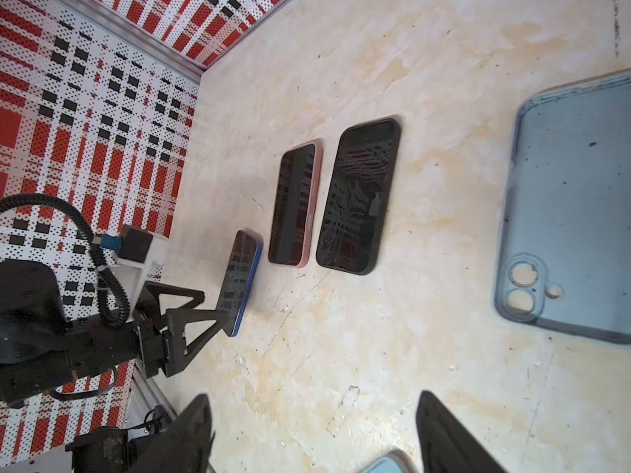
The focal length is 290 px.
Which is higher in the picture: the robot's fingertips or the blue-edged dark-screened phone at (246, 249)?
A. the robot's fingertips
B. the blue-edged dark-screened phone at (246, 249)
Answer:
B. the blue-edged dark-screened phone at (246, 249)
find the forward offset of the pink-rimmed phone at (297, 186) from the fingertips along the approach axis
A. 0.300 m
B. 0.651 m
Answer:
A. 0.300 m
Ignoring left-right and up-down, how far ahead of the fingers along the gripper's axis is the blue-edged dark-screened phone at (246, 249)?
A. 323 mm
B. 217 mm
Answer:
A. 323 mm
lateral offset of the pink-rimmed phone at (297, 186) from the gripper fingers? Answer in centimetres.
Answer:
Left: 1.1 cm.
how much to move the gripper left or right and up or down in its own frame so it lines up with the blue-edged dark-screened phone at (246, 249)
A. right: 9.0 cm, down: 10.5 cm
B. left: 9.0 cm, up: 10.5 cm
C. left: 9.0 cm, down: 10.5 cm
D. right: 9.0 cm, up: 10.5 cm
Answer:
C. left: 9.0 cm, down: 10.5 cm
